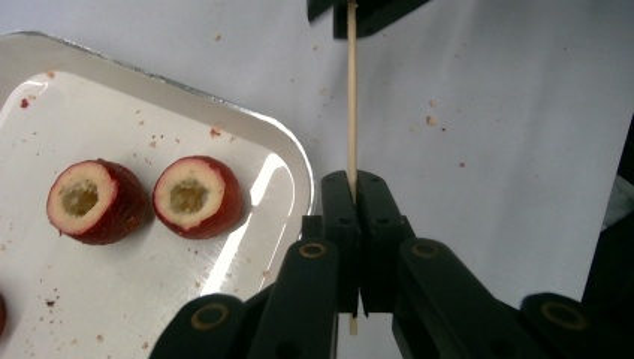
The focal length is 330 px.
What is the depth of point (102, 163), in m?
0.117
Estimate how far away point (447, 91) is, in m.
0.142
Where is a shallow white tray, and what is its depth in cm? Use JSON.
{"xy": [96, 298], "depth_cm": 12.7}
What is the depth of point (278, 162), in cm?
13.5
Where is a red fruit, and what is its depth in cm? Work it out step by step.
Pixel: (196, 196)
Opposite edges: (168, 168), (228, 228)
Size in pixels = sqrt((228 - 168)**2 + (228 - 168)**2) = 85 px
True size ~ 3.0 cm
Distance from the camera = focal length * true size / size in pixels = 330 * 3.0 / 85 = 11.6 cm
